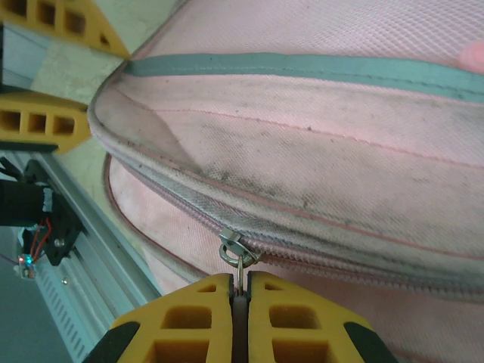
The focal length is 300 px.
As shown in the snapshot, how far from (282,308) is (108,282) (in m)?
0.324

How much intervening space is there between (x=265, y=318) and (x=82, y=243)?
0.381 metres

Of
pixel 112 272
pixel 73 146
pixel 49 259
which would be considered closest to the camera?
pixel 73 146

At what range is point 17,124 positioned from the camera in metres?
0.150

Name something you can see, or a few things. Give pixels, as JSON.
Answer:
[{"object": "slider", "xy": [233, 245]}]

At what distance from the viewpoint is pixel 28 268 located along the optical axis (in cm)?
41.4

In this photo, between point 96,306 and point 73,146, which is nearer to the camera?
point 73,146

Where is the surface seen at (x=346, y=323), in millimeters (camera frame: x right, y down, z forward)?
(23, 31, 63)

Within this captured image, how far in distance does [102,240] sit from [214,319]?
0.338 meters

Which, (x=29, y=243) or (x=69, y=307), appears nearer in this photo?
(x=69, y=307)

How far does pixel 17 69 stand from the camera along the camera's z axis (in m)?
0.592

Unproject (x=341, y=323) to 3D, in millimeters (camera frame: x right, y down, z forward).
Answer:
(21, 31, 63)

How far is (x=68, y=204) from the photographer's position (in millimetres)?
410

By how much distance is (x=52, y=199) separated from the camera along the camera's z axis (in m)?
0.421

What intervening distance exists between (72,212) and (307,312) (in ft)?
1.335

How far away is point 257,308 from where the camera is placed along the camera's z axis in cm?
6.9

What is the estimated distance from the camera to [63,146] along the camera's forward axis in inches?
6.31

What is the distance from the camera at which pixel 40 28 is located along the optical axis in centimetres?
13.8
